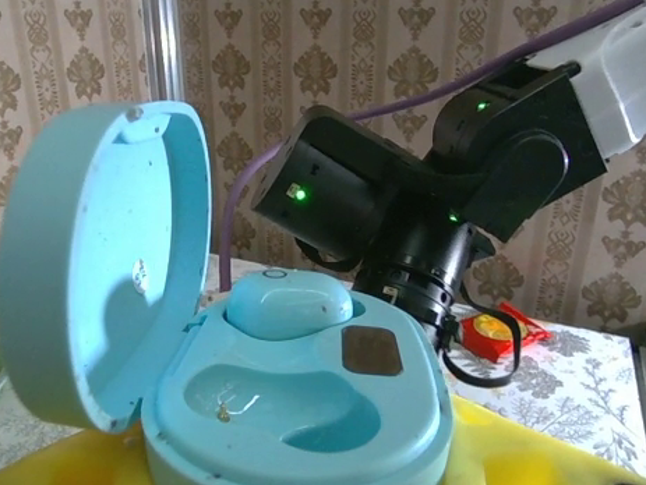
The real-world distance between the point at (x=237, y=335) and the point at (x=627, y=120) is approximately 259 mm.
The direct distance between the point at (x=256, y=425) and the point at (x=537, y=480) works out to 36 mm.
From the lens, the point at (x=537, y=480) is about 70 mm away.
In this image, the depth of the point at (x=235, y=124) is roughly 856 mm.
